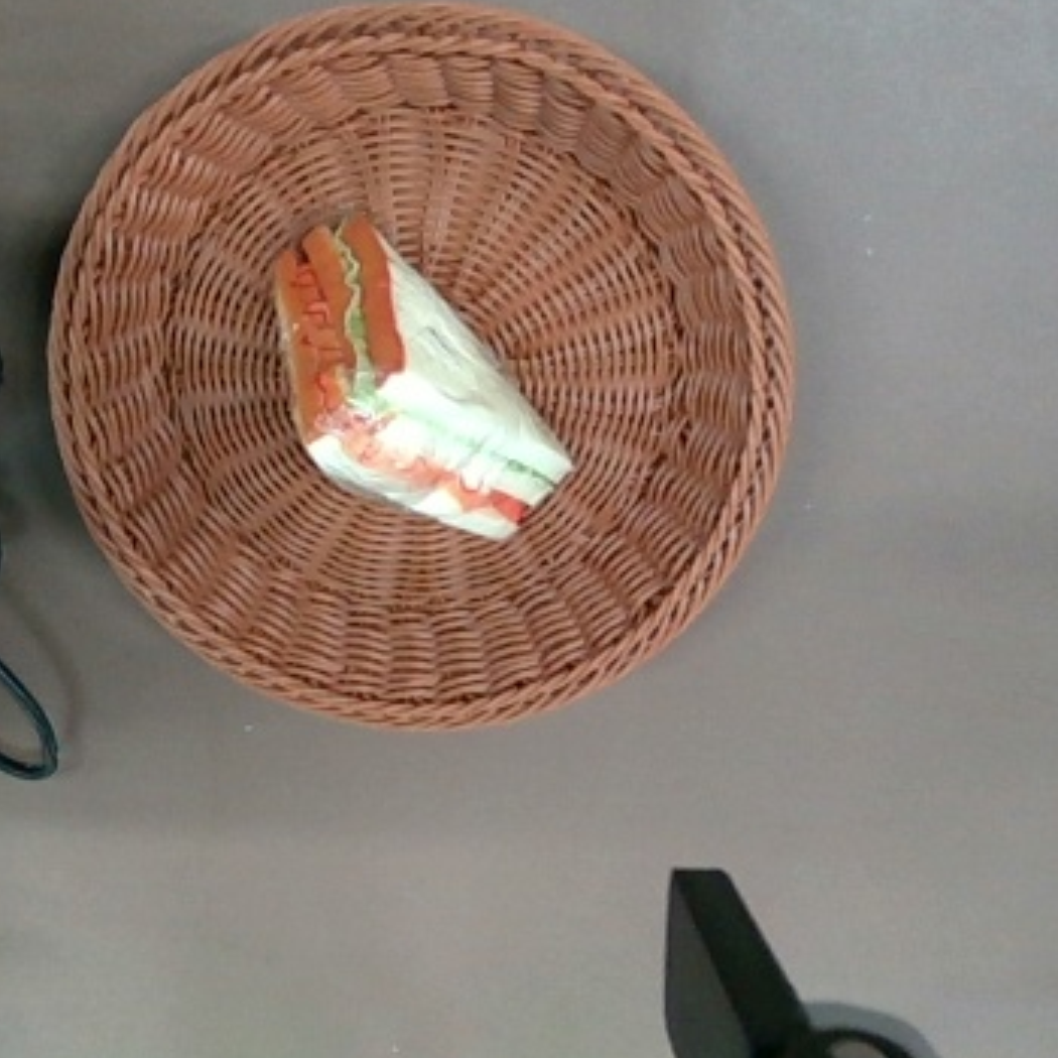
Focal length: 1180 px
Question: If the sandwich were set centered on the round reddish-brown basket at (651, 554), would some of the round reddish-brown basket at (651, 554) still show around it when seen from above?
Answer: yes

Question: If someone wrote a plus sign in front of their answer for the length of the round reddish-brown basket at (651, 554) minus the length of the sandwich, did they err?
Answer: no

